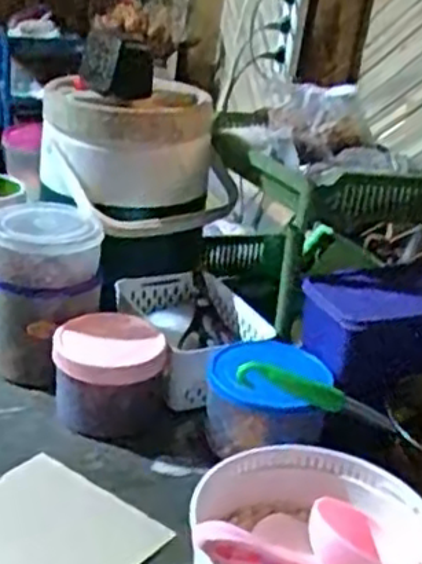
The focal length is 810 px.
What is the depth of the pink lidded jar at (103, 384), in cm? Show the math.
Edge pixels: (109, 312), (109, 439)
Actual size: about 14.8 cm
Apparent size = 439 - 312 = 127 px
Distance from the camera = focal length * actual size / apparent size = 810 * 14.8 / 127 = 94.4 cm
